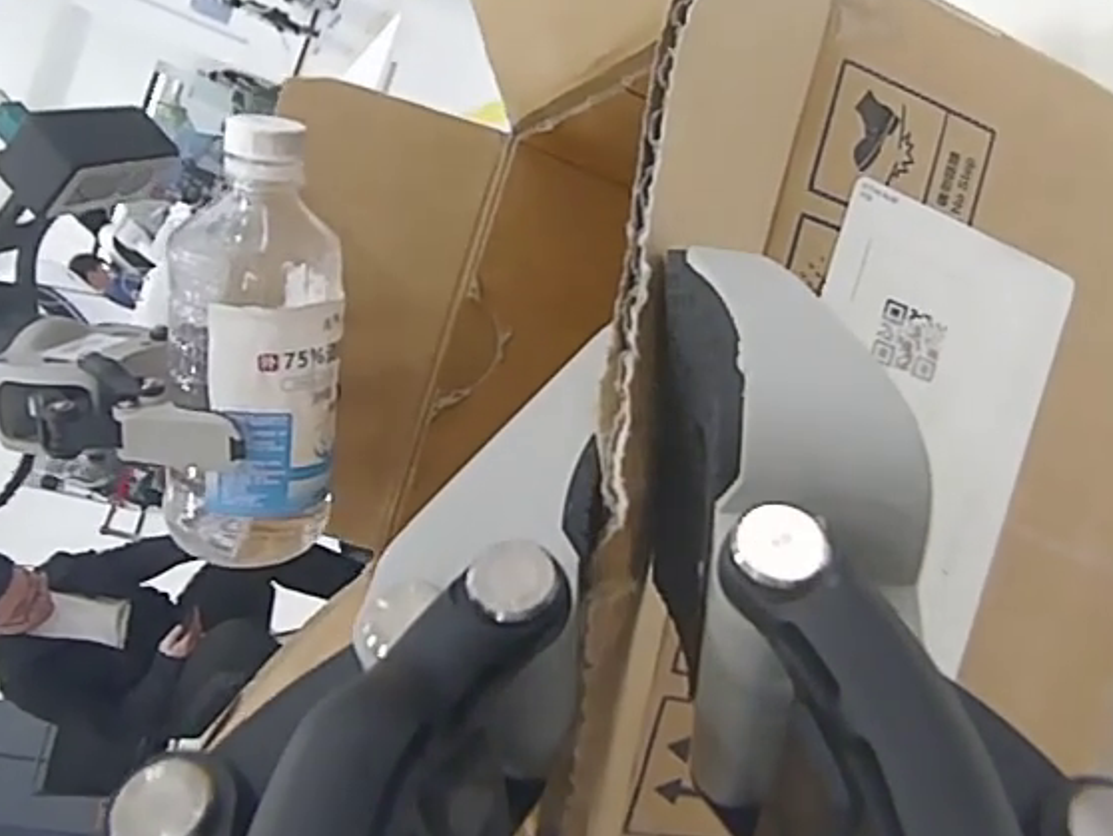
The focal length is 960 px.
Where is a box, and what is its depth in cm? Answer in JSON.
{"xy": [1078, 200], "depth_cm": 22.1}
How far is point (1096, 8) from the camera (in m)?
0.379
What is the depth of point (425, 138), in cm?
37.1
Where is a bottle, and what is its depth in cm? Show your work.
Location: (254, 266)
Opposite edges: (252, 565), (255, 116)
Span in the image = √((255 - 252)² + (565 - 116)²) = 449 px
Real span ≈ 17.3 cm
Depth = focal length · real span / span in the image = 960 · 17.3 / 449 = 37.0 cm
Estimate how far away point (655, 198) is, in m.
0.125
